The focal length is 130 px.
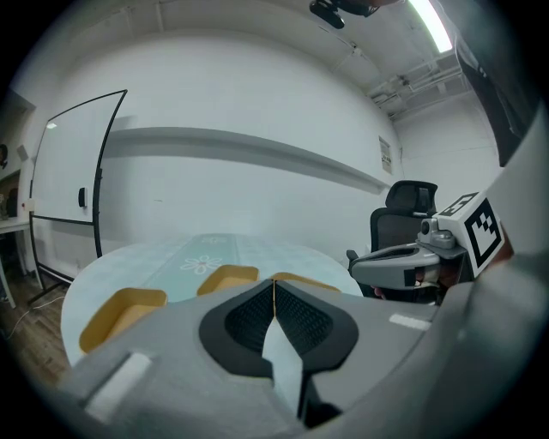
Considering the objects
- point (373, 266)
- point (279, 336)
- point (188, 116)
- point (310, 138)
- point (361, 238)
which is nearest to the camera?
point (373, 266)

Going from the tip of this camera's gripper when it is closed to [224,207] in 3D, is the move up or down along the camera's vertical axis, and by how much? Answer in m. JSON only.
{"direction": "up", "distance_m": 0.127}

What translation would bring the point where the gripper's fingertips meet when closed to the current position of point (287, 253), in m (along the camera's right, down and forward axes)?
(0.059, 0.125, 0.514)

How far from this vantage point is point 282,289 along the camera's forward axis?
0.091m

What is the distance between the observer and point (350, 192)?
4.689 feet

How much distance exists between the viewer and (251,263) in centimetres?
47.5

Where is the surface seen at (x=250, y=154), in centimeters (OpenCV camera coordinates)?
(-19.7, -51.5, 99.1)

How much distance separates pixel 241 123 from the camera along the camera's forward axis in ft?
2.639

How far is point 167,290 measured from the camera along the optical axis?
0.790 feet

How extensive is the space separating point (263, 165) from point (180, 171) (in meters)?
0.658

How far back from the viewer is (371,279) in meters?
0.112

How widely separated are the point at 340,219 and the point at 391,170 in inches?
58.31

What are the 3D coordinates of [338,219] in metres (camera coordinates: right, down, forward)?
(0.725, 0.028, 1.374)

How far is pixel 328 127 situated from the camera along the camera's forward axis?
1.093 m

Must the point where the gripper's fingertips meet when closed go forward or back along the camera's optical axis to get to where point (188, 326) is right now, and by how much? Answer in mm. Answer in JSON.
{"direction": "back", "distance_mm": 67}

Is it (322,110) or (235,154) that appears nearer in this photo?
(235,154)

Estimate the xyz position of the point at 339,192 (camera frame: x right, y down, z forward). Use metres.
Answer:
(0.735, -0.283, 1.359)

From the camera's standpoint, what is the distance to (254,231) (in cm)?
104.5

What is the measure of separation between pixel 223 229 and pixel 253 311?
964 millimetres

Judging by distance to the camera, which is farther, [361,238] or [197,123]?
[361,238]

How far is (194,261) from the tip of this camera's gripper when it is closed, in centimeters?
46.3

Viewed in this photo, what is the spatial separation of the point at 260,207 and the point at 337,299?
1007 mm

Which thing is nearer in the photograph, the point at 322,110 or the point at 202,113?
the point at 202,113

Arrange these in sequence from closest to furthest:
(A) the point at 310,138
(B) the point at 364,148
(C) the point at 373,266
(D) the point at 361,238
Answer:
(C) the point at 373,266 → (A) the point at 310,138 → (B) the point at 364,148 → (D) the point at 361,238

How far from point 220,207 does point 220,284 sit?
0.732 m

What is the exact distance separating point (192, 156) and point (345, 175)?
1564 millimetres

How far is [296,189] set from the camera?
1159mm
